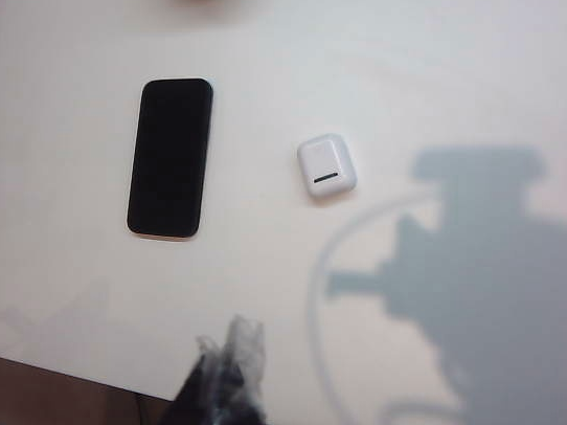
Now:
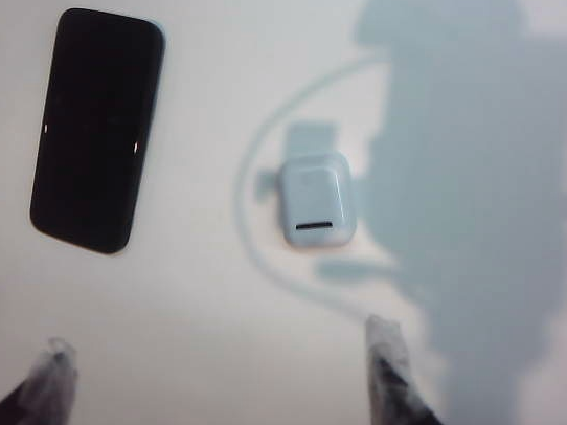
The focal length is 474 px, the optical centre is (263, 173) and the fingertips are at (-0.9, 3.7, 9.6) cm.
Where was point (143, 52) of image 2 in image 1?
[199, 100]
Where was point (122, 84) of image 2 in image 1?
[188, 121]
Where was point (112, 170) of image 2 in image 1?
[184, 178]
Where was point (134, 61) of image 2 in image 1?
[194, 105]
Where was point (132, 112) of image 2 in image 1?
[195, 138]
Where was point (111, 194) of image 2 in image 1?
[184, 195]
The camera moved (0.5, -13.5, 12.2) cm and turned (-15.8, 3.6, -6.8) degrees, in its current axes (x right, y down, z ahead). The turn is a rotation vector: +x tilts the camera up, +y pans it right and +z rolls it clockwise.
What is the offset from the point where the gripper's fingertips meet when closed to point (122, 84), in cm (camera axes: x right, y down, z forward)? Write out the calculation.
Same point in image 1: (188, 121)
Lens distortion: small
With the camera's turn undone = (188, 121) rotated by (15.8, -3.6, 6.8) degrees = (166, -32)
Parallax in y = -32 − 84 = -116 px
Pixels from centre = -32 − 173 = -205 px
Depth = (focal length × move down − pixels from centre × move ahead) ÷ parallax = (474 × (-13.5) − (-205) × 12.2) ÷ (-116) = (-6399 − (-2501)) ÷ (-116) = -3898 ÷ (-116) = 33.6 cm
Right of the camera = (x − centre x) × depth ÷ focal length = (122 − 263) × 33.6 ÷ 474 = -10.0 cm
Down from the camera = (y − centre y) × depth ÷ focal length = (84 − 173) × 33.6 ÷ 474 = -6.3 cm
From the fingertips = (right, down, depth) − fingertips = (-10.0, -6.3, 33.6) − (-0.9, 3.7, 9.6) = (-9.1, -10.0, 24.0) cm
Would the fingertips close on that exact spot? no
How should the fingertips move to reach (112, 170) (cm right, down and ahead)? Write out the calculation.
Same point in image 1: (184, 178)
Lens distortion: small
With the camera's turn undone = (184, 178) rotated by (15.8, -3.6, 6.8) degrees = (157, 32)
Parallax in y = 32 − 170 = -138 px
Pixels from centre = 32 − 173 = -141 px
Depth = (focal length × move down − pixels from centre × move ahead) ÷ parallax = (474 × (-13.5) − (-141) × 12.2) ÷ (-138) = (-6399 − (-1720.2)) ÷ (-138) = -4678.8 ÷ (-138) = 33.9 cm
Right of the camera = (x − centre x) × depth ÷ focal length = (112 − 263) × 33.9 ÷ 474 = -10.8 cm
Down from the camera = (y − centre y) × depth ÷ focal length = (170 − 173) × 33.9 ÷ 474 = -0.2 cm
From the fingertips = (right, down, depth) − fingertips = (-10.8, -0.2, 33.9) − (-0.9, 3.7, 9.6) = (-9.9, -3.9, 24.3) cm
Would the fingertips close on that exact spot? no
